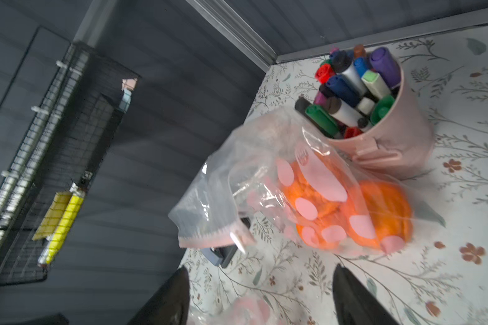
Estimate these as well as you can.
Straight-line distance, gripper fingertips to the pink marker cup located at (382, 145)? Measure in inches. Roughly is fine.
6 inches

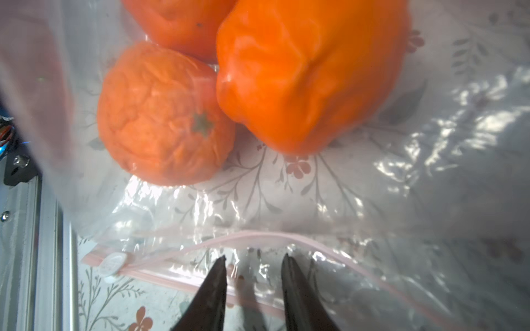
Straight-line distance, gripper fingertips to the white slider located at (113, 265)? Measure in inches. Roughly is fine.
4 inches

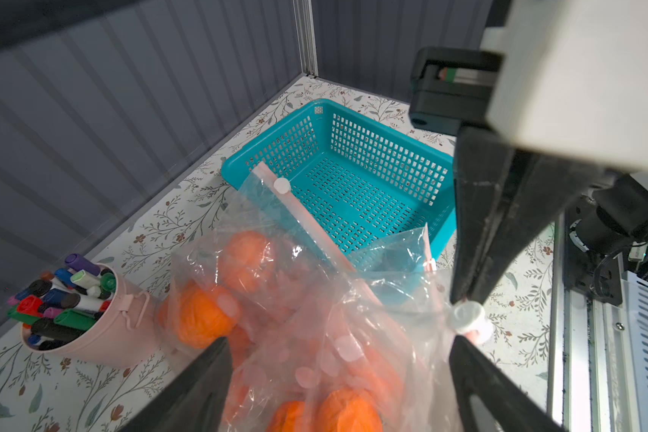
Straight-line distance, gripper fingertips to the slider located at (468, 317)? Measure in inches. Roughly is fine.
3 inches

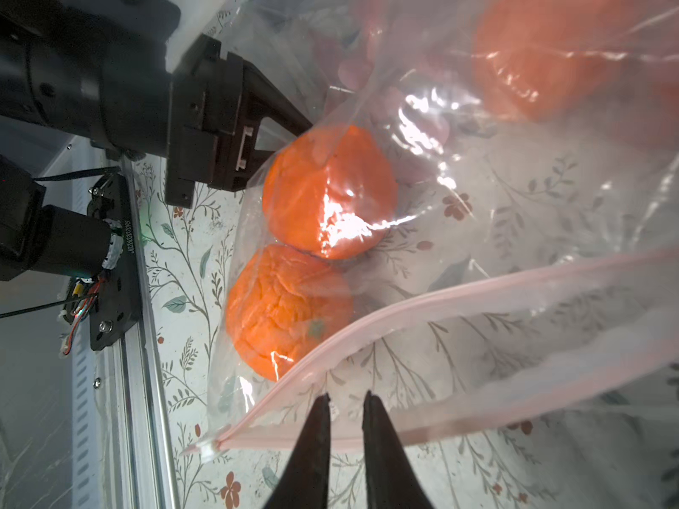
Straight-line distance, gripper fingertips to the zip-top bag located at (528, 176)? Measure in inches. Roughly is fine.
6 inches

